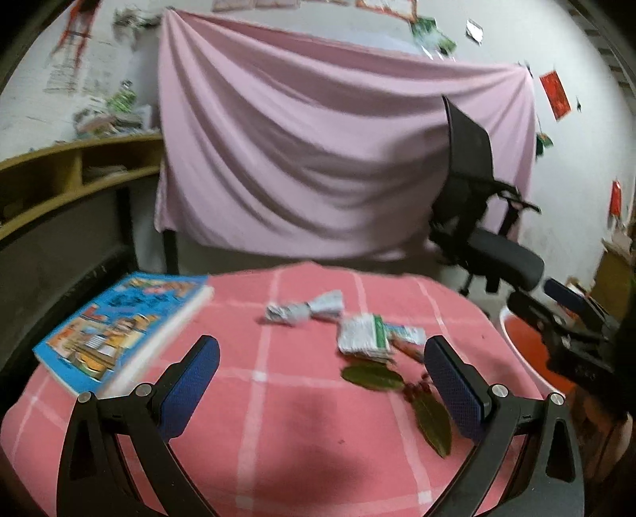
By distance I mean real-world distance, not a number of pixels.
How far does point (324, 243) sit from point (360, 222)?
0.587 ft

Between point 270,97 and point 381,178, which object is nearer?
point 270,97

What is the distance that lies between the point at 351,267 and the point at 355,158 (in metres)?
0.518

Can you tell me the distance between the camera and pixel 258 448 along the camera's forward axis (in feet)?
0.389

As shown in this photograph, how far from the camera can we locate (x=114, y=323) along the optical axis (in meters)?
0.170

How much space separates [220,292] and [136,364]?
0.471ft

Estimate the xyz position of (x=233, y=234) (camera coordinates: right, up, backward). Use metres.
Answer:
(-0.345, 0.140, -0.942)

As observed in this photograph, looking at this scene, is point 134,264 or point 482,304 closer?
point 134,264

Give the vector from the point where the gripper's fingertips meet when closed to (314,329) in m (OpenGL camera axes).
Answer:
(-0.004, -0.025, -0.103)

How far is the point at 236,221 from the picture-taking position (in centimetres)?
92.9

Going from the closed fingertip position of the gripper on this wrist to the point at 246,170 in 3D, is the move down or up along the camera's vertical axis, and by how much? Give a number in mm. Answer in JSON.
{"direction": "up", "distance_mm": 408}

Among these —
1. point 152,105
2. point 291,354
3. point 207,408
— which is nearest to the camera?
point 207,408

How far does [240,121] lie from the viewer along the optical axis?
771 millimetres

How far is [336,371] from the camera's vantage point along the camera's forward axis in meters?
0.189

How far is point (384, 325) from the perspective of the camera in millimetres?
237

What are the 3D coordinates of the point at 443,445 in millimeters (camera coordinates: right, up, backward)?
(88, -125, -122)

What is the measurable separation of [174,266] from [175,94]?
32.09 inches

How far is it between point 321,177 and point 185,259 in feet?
2.514

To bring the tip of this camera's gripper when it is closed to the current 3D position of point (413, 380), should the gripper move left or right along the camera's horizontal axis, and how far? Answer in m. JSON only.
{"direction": "right", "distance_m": 0.085}

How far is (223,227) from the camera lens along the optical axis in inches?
36.32

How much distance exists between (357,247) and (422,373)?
878 mm

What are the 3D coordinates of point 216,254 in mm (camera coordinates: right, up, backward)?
(-482, 66, -1077)

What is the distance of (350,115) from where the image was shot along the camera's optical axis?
2.704 ft

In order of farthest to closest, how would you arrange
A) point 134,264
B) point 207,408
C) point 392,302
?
point 134,264 → point 392,302 → point 207,408

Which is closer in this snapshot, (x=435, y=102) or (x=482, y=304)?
(x=435, y=102)

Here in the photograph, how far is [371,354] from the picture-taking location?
0.194 meters

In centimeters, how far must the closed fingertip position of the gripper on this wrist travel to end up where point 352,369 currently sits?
7.8
